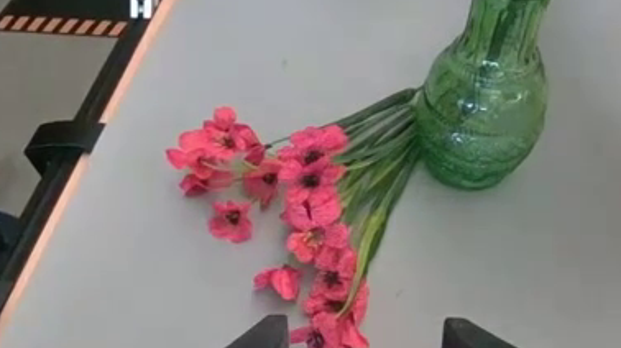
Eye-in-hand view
Operator: Turned upside down by a half turn, would the image show the green vase at (490, 86) in its left half?
Robot: yes
Operator: If the pink-red sprig at (303, 227) rolls and bumps the green vase at (490, 86), does the green vase at (490, 86) get pushed left or right as the camera sees it?
Robot: right
